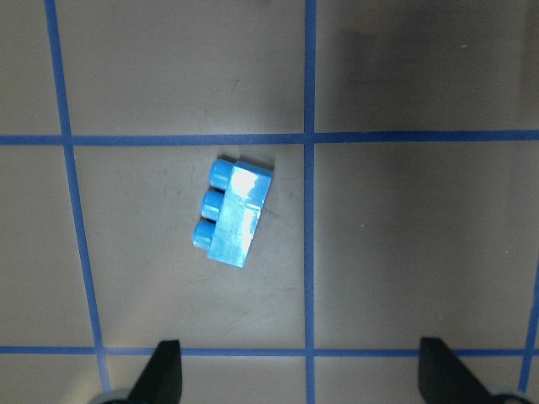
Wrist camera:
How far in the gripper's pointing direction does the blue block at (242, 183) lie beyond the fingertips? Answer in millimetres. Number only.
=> 210
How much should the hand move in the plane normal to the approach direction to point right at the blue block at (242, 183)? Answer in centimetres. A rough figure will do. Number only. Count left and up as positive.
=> (4, 5)
